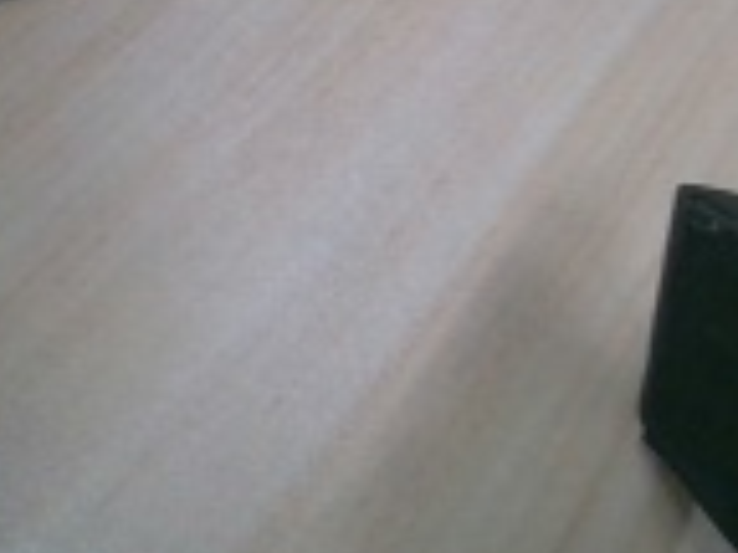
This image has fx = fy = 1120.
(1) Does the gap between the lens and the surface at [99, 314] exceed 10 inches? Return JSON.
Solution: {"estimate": false}
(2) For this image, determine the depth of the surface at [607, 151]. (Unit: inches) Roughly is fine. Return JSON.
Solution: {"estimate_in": 5}
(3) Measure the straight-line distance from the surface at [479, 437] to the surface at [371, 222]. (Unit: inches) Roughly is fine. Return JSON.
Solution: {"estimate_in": 1}
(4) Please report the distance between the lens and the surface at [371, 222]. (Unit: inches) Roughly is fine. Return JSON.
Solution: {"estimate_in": 5}
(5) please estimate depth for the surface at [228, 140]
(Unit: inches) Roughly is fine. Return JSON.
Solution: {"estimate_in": 5}
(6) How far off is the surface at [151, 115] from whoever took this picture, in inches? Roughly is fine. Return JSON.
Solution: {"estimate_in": 5}
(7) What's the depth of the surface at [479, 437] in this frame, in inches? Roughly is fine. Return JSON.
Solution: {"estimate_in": 4}
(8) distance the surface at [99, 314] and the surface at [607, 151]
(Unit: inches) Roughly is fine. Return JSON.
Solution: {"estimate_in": 2}
